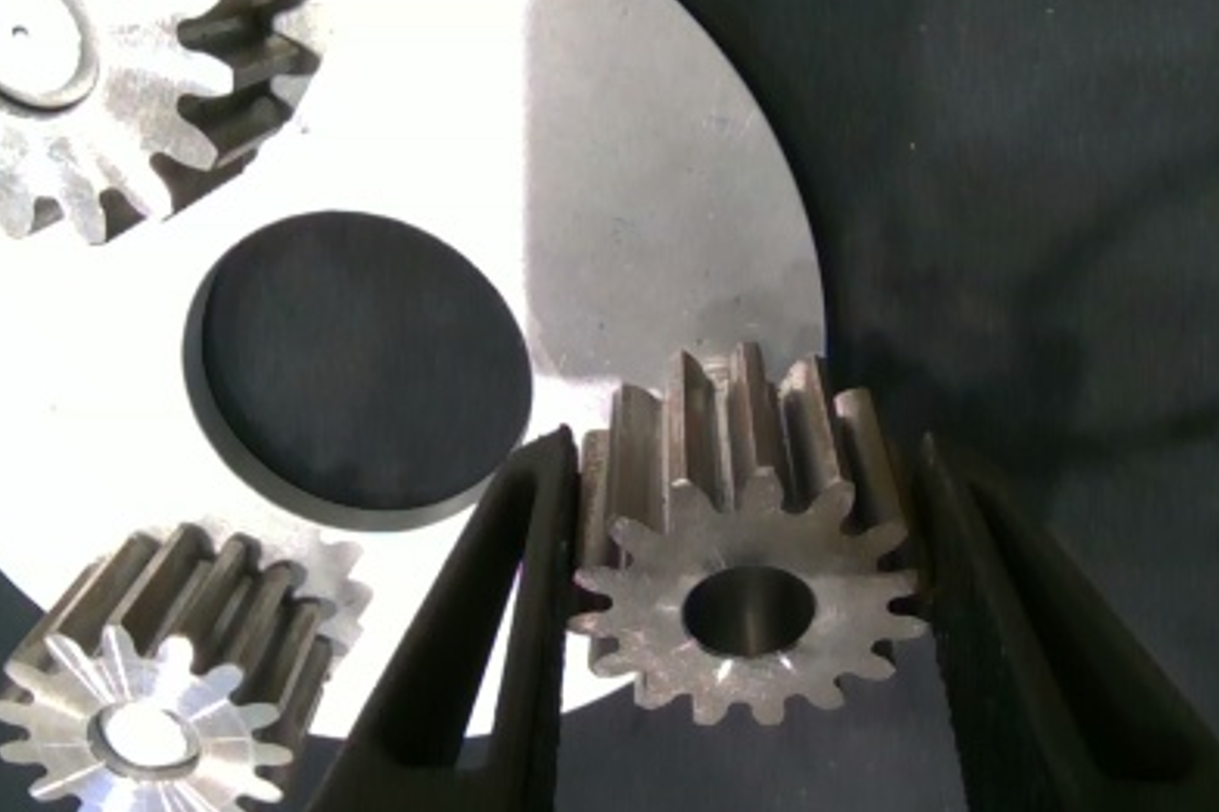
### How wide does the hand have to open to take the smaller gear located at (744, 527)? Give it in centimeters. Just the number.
4

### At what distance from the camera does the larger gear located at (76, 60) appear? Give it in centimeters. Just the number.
10

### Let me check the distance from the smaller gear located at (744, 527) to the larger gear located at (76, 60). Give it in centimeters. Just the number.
8

